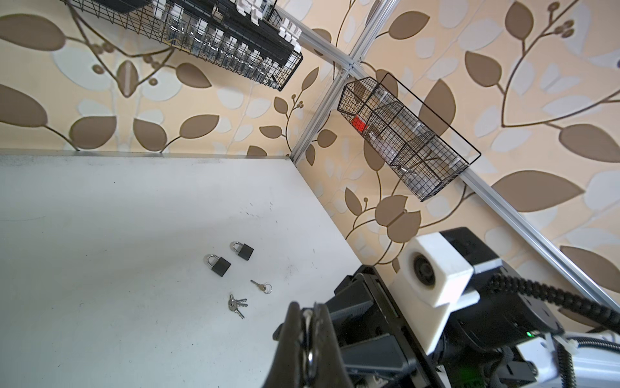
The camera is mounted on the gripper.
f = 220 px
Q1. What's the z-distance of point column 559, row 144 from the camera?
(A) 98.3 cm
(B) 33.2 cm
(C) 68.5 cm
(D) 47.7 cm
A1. D

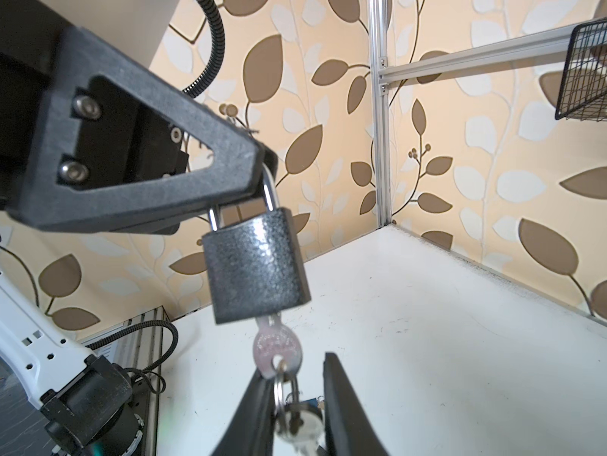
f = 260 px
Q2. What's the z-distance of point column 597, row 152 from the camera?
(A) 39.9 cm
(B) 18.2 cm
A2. A

